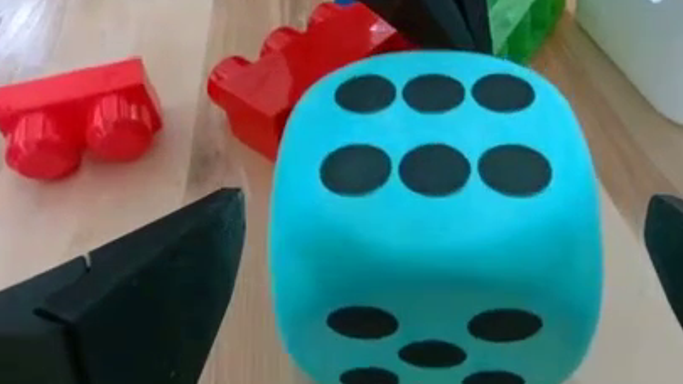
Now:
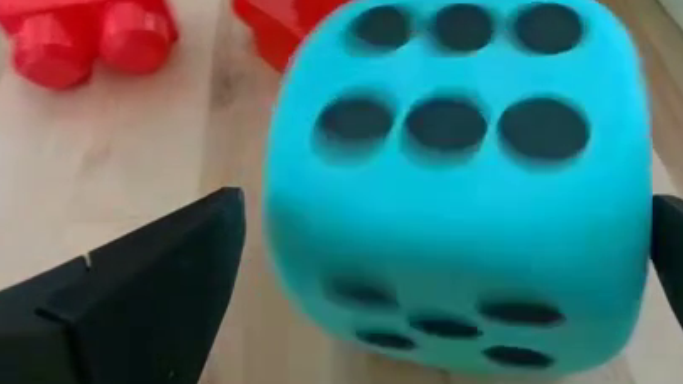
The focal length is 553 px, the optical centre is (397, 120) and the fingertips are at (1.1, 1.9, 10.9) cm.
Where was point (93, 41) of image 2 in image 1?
[81, 133]
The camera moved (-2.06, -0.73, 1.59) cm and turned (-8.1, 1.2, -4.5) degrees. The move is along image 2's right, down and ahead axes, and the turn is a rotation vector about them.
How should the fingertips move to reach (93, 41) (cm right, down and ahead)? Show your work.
Match in image 1: (81, 133)
Lens distortion: small
With the camera's turn undone = (81, 133) rotated by (8.1, -1.2, 4.5) degrees = (65, 28)
Disparity in x = 65 - 93 = -28 px
Pixels from centre = 65 - 397 = -332 px
Depth = (focal length * move right - pixels from centre * move ahead) / disparity = (553 * (-2.06) - (-332) * 1.59) / (-28) = (-1139.18 - (-527.88)) / (-28) = -611.3 / (-28) = 21.8 cm
Right of the camera = (x - centre x) * depth / focal length = (93 - 397) * 21.8 / 553 = -12.0 cm
Down from the camera = (y - centre y) * depth / focal length = (41 - 120) * 21.8 / 553 = -3.1 cm
From the fingertips = (right, down, depth) - fingertips = (-12.0, -3.1, 21.8) - (1.1, 1.9, 10.9) = (-13.1, -5.0, 10.9) cm
Is that point where the fingertips would close? no
